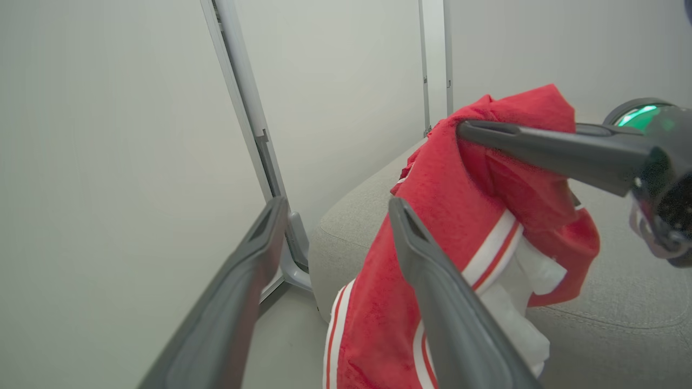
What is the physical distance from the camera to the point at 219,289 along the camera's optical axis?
6.7 centimetres

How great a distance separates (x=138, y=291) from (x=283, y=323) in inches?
14.60

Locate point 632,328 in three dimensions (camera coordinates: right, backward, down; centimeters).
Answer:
(28.4, -24.5, 14.2)

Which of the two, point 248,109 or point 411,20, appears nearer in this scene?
point 248,109

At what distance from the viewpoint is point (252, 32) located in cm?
63.1

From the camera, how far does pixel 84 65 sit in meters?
0.403

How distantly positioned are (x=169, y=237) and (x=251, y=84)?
1.297 feet

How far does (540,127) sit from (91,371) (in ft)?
2.462

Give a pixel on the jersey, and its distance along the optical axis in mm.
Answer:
(448, 216), 152 mm

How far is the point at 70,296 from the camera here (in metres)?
0.421

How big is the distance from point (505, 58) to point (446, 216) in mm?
1311

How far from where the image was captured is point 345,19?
0.890 metres

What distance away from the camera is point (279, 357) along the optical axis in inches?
25.28

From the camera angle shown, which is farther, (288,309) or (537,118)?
(288,309)

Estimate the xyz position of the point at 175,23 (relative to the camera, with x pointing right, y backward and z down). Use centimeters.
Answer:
(-33.2, -50.0, -31.6)

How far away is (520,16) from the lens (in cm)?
101.3

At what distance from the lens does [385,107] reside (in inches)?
46.22

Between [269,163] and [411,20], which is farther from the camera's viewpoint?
[411,20]
